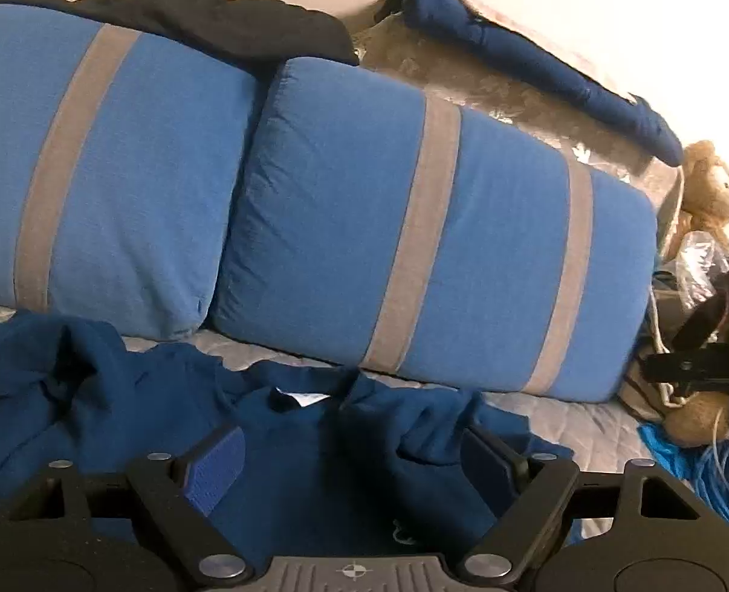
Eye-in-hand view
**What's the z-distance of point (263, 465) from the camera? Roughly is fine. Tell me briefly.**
Roughly 302mm.

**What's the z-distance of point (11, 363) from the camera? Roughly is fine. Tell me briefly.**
Roughly 222mm.

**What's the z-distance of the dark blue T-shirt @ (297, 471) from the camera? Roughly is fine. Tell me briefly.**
Roughly 310mm.

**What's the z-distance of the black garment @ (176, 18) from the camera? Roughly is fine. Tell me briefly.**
Roughly 381mm.

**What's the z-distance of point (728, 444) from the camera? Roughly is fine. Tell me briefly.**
Roughly 453mm.

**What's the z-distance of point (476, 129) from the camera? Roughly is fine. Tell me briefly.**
Roughly 475mm.

